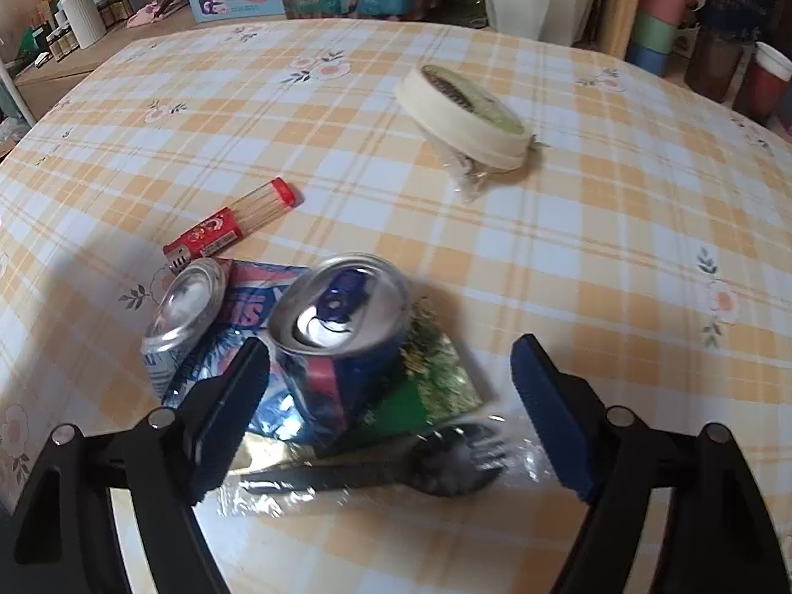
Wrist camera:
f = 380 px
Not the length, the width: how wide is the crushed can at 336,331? 4.9 cm.
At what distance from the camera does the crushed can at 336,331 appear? 12.3 cm.
